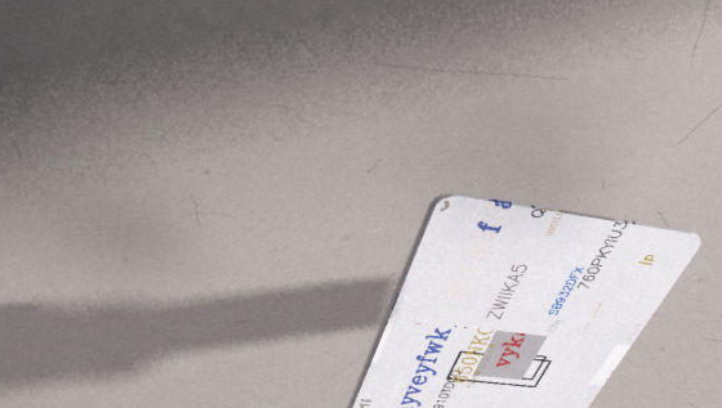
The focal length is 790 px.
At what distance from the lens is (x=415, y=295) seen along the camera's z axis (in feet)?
0.492

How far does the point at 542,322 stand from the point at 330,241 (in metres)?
0.049

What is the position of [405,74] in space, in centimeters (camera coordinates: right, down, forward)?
(0.7, -2.0, 12.1)

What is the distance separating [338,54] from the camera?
117 millimetres

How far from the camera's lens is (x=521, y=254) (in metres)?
0.146

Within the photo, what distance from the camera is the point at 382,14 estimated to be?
0.374ft

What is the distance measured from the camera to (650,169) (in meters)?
0.137

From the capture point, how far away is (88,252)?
13.7 cm

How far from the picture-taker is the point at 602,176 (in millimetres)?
137

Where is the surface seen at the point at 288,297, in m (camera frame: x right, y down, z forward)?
(-0.014, 0.018, 0.149)

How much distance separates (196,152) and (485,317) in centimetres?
6.6

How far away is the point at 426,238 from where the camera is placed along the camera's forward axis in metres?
0.141

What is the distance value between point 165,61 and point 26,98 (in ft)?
0.071
